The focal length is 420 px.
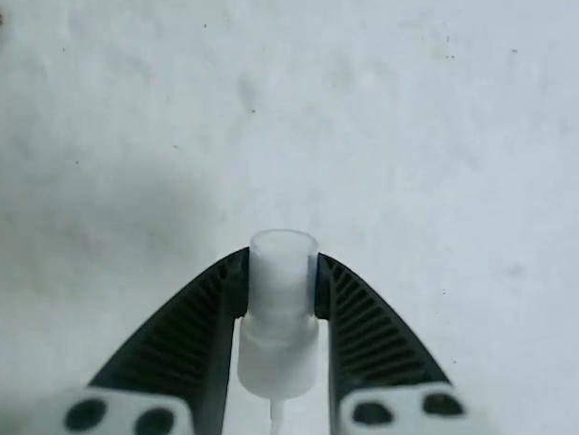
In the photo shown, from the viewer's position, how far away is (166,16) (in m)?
0.164

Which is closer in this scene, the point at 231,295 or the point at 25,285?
the point at 231,295

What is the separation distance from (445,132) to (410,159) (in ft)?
0.065

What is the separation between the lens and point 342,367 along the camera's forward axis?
0.295 ft

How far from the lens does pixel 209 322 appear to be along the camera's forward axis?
0.104 metres

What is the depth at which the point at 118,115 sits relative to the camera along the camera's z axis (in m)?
0.164

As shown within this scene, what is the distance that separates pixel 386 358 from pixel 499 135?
0.460 ft

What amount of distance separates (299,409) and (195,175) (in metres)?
0.110

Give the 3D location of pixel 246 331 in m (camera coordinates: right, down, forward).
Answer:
(-0.013, 0.035, 0.131)

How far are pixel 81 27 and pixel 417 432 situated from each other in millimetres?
169

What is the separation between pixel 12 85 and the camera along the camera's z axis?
0.517 feet

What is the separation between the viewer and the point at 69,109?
16.1cm

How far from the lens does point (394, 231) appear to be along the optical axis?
18.7cm

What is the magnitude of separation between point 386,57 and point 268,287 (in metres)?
0.113

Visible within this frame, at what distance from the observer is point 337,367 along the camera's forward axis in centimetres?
9.0

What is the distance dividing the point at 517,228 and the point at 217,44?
155 millimetres

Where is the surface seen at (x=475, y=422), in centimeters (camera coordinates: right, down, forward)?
(3.2, 3.6, 7.3)

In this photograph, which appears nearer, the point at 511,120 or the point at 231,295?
the point at 231,295

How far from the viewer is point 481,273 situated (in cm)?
19.4

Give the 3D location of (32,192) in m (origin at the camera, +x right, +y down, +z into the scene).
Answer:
(-0.096, -0.009, 0.162)
